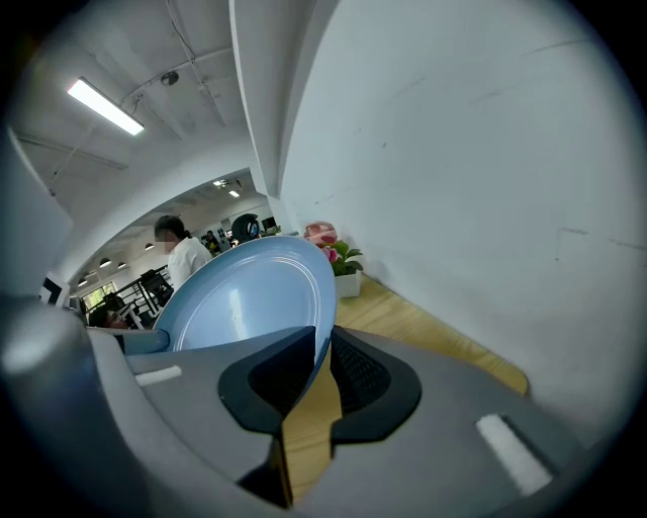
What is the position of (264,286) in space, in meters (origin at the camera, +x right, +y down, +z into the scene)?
(-0.070, 0.041, 0.167)

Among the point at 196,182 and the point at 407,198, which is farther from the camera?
the point at 196,182

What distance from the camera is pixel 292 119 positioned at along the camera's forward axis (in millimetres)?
500

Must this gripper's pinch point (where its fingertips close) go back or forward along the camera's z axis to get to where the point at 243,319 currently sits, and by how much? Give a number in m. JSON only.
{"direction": "forward", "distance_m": 0.046}

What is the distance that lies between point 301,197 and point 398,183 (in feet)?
2.397

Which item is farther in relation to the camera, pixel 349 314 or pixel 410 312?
pixel 349 314

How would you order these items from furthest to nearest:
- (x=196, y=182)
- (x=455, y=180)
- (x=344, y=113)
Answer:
(x=196, y=182) > (x=344, y=113) > (x=455, y=180)

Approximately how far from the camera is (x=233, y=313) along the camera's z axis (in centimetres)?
15.8

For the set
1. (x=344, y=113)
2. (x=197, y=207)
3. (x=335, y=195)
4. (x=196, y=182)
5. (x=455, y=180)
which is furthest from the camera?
(x=197, y=207)

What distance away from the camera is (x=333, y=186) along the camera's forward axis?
421mm

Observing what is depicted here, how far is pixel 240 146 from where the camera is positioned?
2.301m

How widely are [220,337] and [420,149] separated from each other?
1.084 ft

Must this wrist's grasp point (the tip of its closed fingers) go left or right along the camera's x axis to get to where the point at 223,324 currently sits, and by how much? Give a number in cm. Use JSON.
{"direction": "left", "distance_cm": 11.4}

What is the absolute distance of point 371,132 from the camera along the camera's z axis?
0.203 m

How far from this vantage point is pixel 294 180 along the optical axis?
859mm

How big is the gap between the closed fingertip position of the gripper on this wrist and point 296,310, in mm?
41

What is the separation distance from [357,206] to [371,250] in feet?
0.357

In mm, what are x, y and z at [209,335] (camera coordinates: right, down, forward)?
(-140, 102, 146)

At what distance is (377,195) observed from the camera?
262mm

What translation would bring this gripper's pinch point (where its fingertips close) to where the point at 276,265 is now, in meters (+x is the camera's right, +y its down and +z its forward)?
(-0.051, -0.037, 0.071)

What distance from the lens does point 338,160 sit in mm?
337

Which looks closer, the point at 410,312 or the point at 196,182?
the point at 410,312

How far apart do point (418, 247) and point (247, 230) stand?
90.0cm

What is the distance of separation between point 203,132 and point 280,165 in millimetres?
2681

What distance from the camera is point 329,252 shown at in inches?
12.33

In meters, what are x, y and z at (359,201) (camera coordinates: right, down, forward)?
(0.079, -0.113, 0.327)

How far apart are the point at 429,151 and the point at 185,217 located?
684.9cm
